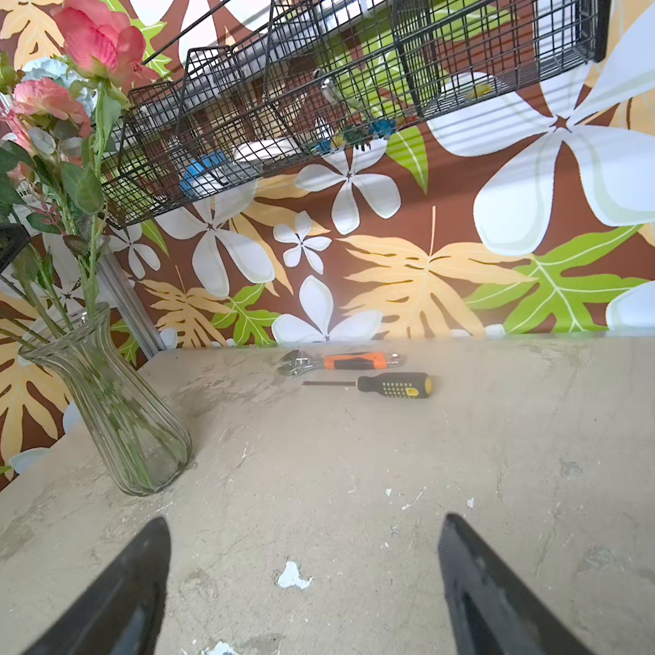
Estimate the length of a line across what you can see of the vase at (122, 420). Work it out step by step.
Real size: about 21.4 cm
Edges: (66, 332), (165, 486)
Size in pixels = sqrt((165 - 66)^2 + (486 - 332)^2) = 183 px
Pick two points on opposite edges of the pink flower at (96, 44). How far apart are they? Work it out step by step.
Real size: about 6.6 cm
Edges: (68, 55), (139, 30)
Size in pixels = sqrt((139 - 68)^2 + (55 - 30)^2) = 75 px
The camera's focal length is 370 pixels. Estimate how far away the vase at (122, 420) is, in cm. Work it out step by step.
Distance = focal length * real size / size in pixels = 370 * 21.4 / 183 = 43.3 cm
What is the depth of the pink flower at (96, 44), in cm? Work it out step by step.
Distance = focal length * real size / size in pixels = 370 * 6.6 / 75 = 32.6 cm
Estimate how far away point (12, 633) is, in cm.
36.9
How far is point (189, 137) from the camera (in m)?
0.556
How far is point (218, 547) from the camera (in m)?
0.366
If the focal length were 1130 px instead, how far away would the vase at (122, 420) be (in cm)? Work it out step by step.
Distance = focal length * real size / size in pixels = 1130 * 21.4 / 183 = 132.1 cm
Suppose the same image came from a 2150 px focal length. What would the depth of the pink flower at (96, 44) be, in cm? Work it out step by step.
Distance = focal length * real size / size in pixels = 2150 * 6.6 / 75 = 189.2 cm
